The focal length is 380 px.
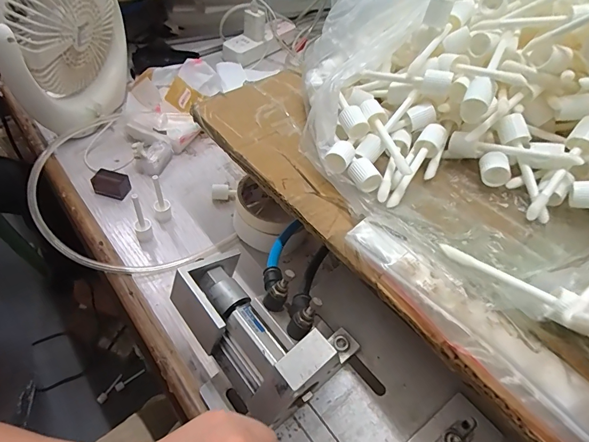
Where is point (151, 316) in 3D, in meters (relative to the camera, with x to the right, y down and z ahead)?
(-0.137, 0.092, 0.348)

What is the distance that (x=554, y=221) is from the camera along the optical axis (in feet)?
0.930

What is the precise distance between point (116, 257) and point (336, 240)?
251 millimetres

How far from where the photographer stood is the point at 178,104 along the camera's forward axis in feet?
1.726

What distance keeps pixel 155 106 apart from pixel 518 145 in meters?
0.434

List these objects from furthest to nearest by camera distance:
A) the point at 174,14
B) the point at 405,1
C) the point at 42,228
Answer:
the point at 174,14
the point at 42,228
the point at 405,1

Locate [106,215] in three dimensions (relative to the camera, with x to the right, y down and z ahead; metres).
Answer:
(-0.226, -0.006, 0.429)

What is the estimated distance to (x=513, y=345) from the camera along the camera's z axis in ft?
0.671

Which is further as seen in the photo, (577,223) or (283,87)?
(283,87)

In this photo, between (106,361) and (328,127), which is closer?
(328,127)

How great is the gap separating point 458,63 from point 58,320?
3.832ft

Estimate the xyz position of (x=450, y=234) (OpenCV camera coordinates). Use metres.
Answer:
(0.103, 0.009, 0.265)

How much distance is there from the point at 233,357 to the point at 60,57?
420 mm

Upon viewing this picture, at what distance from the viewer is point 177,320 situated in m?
0.356

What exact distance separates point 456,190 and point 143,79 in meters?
0.427

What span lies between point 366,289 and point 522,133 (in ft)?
0.536

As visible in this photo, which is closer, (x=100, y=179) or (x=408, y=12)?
(x=408, y=12)

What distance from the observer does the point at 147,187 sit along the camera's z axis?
46.3 centimetres

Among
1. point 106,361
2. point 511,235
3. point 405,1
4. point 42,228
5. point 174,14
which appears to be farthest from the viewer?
point 106,361

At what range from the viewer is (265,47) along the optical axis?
68.2 cm

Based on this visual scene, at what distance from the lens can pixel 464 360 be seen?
209 mm

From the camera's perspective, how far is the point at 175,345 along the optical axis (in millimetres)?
334

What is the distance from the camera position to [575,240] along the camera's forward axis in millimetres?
273
